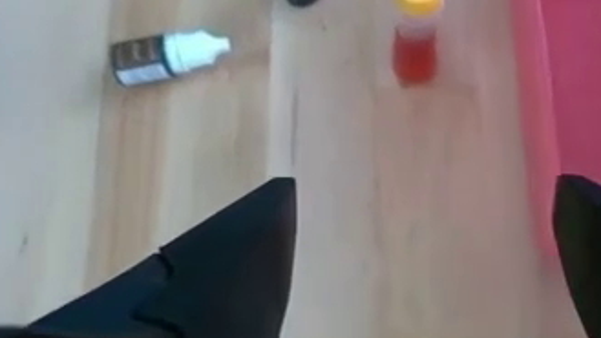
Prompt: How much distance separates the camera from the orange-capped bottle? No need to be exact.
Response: Around 8 inches.

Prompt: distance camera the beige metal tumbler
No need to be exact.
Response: I can't find the beige metal tumbler in this picture.

